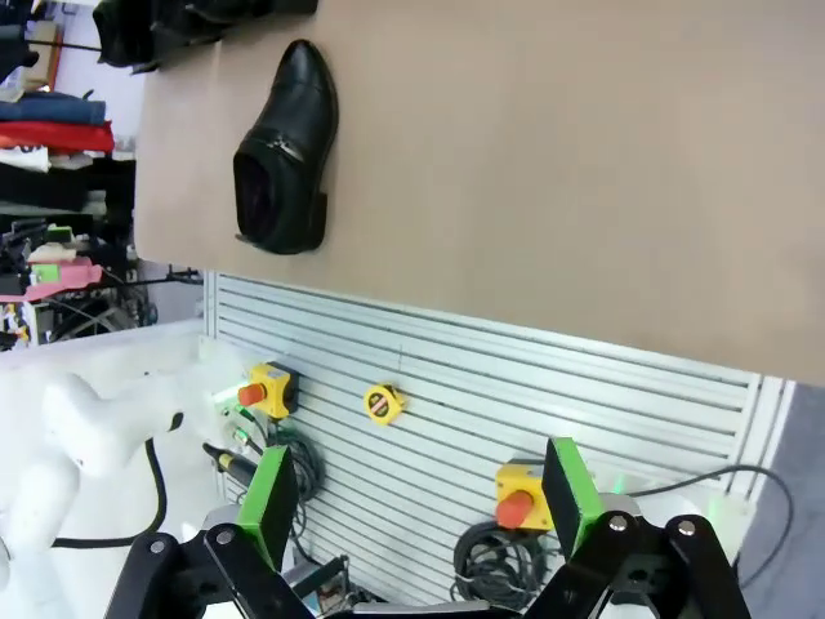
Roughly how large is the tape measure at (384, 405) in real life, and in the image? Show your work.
True size ≈ 5.7 cm
Endpoints: (371, 388), (394, 418)
Apparent size = √((394 − 371)² + (418 − 388)²) = 38 px
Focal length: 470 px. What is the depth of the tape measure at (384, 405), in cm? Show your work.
Depth = focal length × true size ÷ apparent size = 470 × 5.7 ÷ 38 = 70.5 cm
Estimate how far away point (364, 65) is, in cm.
49.2
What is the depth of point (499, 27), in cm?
39.9
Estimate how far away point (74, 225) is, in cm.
143.5
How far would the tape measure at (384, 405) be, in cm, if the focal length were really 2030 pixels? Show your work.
Depth = focal length × true size ÷ apparent size = 2030 × 5.7 ÷ 38 = 304.5 cm
